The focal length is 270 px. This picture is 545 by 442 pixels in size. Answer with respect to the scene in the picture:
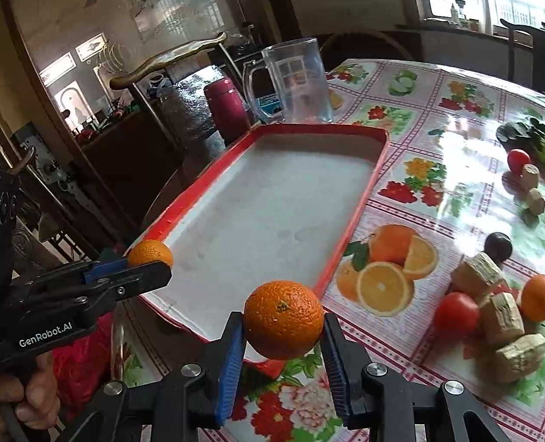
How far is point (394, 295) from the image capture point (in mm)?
178

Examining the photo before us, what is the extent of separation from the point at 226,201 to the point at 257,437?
10.24 inches

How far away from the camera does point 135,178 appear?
3.708ft

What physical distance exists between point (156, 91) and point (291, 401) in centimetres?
131.8

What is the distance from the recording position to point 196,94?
2.334 ft

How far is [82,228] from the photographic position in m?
1.000

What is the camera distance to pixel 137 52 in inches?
117.06

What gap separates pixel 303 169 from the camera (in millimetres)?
328

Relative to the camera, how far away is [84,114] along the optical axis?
3633mm

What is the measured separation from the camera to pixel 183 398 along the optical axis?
2.37 inches

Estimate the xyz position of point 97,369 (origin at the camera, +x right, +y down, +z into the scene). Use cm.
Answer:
(-40.7, 32.2, 44.0)

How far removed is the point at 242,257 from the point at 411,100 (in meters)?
0.378

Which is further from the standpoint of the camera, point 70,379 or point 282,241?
point 70,379

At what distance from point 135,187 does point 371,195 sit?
1.172 meters

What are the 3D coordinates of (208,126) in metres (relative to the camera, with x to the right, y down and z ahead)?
(-0.197, -0.296, 0.773)

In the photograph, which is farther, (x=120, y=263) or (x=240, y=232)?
(x=240, y=232)

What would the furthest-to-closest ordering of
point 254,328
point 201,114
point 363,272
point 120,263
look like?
point 201,114 → point 363,272 → point 120,263 → point 254,328

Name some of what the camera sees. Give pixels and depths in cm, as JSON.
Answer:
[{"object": "dark plum", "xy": [498, 245], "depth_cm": 15.6}]
